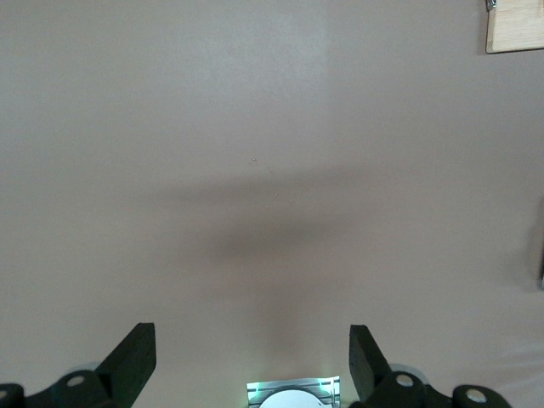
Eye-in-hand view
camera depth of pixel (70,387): 10.0 centimetres
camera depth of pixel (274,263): 59.8 centimetres
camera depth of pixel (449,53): 50.8 centimetres
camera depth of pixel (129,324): 62.3 centimetres
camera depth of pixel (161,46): 49.0 centimetres
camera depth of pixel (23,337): 62.3 centimetres
